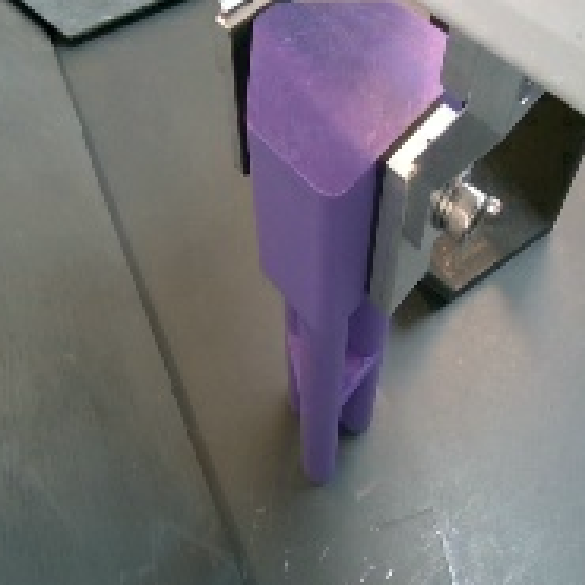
What's the distance from my viewpoint to pixel <305, 520>, in cm? A rough figure will do. Digits only. -> 22
What's the distance from my viewpoint to pixel <349, 463>, in cm? A rough figure will do. Digits only. -> 23
What's the distance from my viewpoint to pixel <437, 39>, in cm? A rough figure will do. Digits only. -> 13
What's the distance from my viewpoint to pixel <400, 358>, in cm? A rough figure will do. Digits only. -> 25
What's the distance from my viewpoint to pixel <200, 169>, in cm? A rough figure will do. Digits only. -> 32
What's the distance from my viewpoint to pixel <226, 30>, in cm? A rough figure will do. Digits only. -> 14
distance from camera to pixel <365, 412>, in cm? A rough figure will do. Digits only. -> 23
